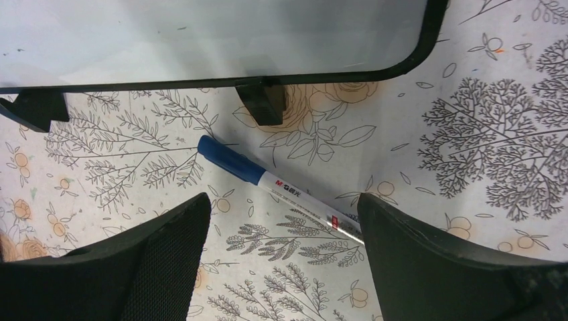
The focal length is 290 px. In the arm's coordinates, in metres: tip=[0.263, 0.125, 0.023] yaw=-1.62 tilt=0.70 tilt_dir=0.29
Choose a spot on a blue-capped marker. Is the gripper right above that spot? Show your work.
Blue-capped marker: pixel (264, 174)
Going straight down, the gripper lands at: (292, 191)
Offset right in the image: about -0.016 m
Offset up in the image: about 0.008 m
Image right, in the arm's axes = (cos(yaw), sin(yaw)) = (cos(-1.62), sin(-1.62)) = (-0.049, -0.999)
Image up, in the arm's axes = (-sin(yaw), cos(yaw)) = (0.999, -0.049)
Move = offset right * image right + offset up * image up = -0.016 * (-0.049, -0.999) + 0.008 * (0.999, -0.049) = (0.009, 0.016) m
Goal = tip + move = (0.263, 0.125) + (0.009, 0.016) = (0.272, 0.141) m
Distance to move = sqrt(0.009^2 + 0.016^2) = 0.018 m
Lined up (within 0.02 m)? 0.018 < 0.02, so yes
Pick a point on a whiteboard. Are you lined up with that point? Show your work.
Whiteboard: pixel (200, 40)
Going straight down, the gripper lands at: (292, 191)
Offset right in the image: about -0.026 m
Offset up in the image: about 0.073 m
Image right, in the arm's axes = (cos(yaw), sin(yaw)) = (cos(-1.62), sin(-1.62)) = (-0.049, -0.999)
Image up, in the arm's axes = (-sin(yaw), cos(yaw)) = (0.999, -0.049)
Move = offset right * image right + offset up * image up = -0.026 * (-0.049, -0.999) + 0.073 * (0.999, -0.049) = (0.074, 0.022) m
Goal = tip + move = (0.263, 0.125) + (0.074, 0.022) = (0.337, 0.147) m
Distance to move = sqrt(0.074^2 + 0.022^2) = 0.077 m
Lined up (within 0.02 m)? 0.077 >= 0.02, so no
